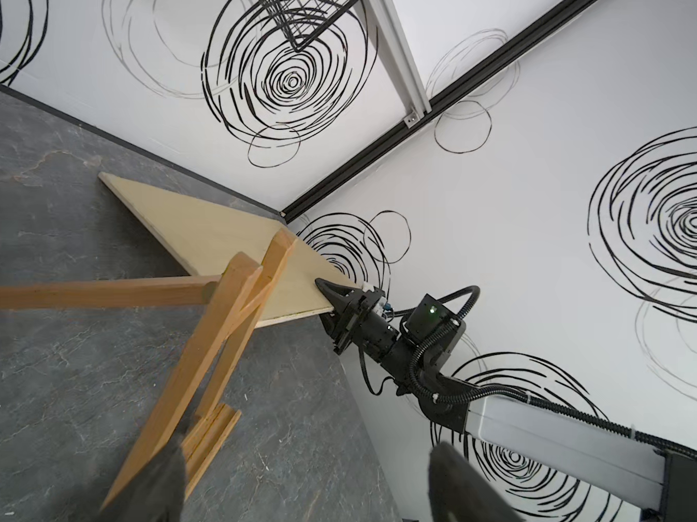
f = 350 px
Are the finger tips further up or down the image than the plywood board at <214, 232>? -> down
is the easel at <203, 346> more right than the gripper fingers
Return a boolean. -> false
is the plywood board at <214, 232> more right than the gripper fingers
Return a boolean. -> false
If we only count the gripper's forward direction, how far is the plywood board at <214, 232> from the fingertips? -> 377 mm
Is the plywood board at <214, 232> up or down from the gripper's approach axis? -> down
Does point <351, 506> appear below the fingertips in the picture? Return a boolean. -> true
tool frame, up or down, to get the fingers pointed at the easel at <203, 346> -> down
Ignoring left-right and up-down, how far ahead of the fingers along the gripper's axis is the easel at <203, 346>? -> 88 mm
